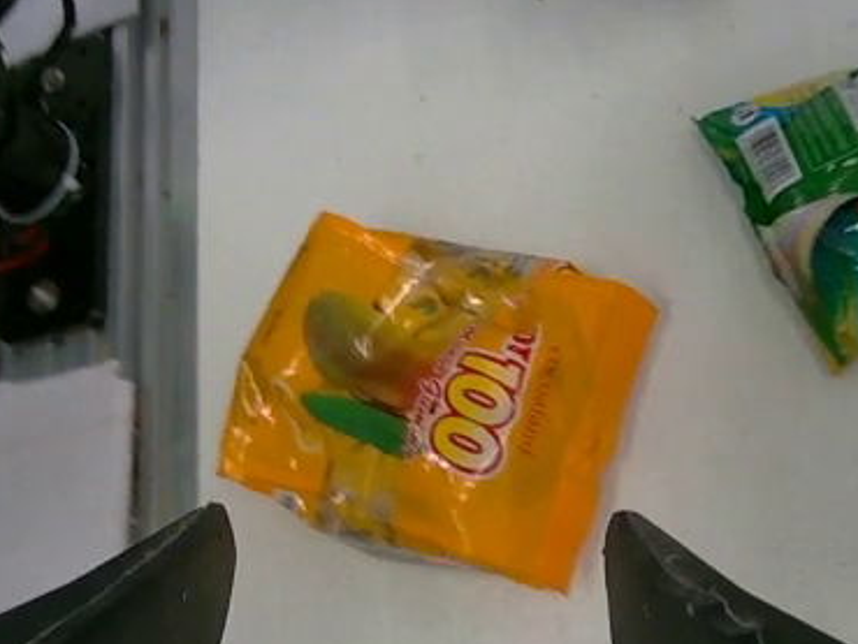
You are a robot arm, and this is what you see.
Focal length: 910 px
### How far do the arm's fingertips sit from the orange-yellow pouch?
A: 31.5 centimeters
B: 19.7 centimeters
B

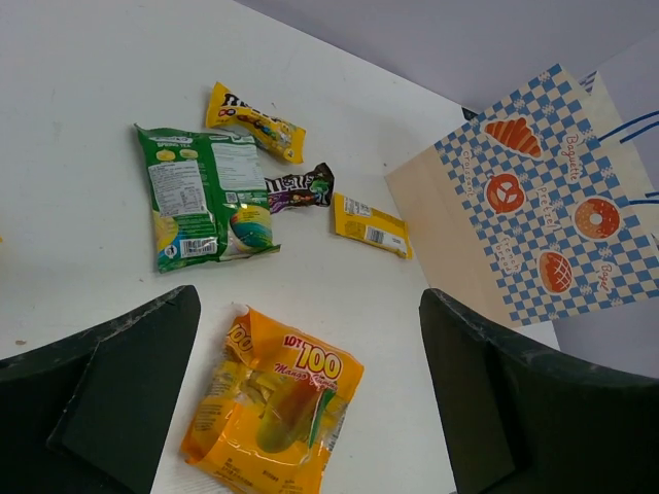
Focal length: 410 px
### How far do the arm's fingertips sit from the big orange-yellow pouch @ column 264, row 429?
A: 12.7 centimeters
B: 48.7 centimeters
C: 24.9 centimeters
C

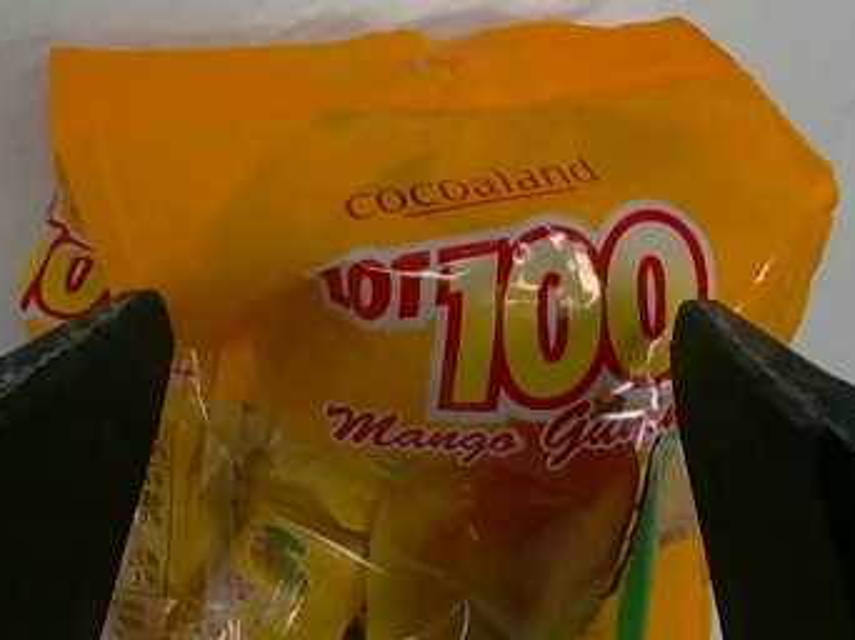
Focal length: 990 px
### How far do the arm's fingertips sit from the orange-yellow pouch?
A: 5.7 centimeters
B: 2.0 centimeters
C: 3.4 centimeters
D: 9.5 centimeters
A

